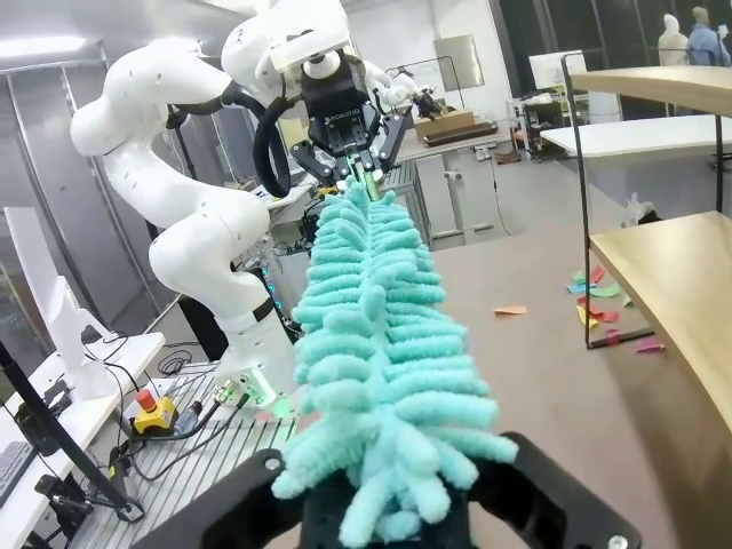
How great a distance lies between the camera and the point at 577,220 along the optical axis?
2.824m

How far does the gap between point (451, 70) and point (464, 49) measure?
0.358 m

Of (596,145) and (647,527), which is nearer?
(647,527)

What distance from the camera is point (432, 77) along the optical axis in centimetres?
500.8

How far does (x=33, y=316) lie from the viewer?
7.350 ft

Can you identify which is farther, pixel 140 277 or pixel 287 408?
pixel 140 277

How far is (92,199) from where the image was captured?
9.606 ft

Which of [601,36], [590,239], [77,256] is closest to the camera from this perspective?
[590,239]

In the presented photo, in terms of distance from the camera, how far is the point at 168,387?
957 millimetres

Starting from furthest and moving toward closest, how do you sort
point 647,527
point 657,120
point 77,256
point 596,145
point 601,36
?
point 601,36 → point 77,256 → point 657,120 → point 596,145 → point 647,527

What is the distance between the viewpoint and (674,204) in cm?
236.3

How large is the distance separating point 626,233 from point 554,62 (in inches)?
185.32

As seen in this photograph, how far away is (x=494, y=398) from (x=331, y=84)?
40.4 cm

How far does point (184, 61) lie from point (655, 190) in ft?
11.051

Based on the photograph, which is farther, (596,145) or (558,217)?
(558,217)

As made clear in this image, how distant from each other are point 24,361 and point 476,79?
587.0 centimetres

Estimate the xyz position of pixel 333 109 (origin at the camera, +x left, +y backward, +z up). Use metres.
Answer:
(0.037, -0.424, 0.193)

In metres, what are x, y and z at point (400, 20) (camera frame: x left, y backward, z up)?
(-0.447, -4.594, 3.466)

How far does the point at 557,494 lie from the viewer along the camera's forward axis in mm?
76

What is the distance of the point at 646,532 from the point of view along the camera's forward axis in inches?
9.92

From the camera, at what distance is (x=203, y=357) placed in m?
2.640

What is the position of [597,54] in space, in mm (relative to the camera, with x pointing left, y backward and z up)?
(-3392, -4690, 3391)

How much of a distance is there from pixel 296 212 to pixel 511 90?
4301mm
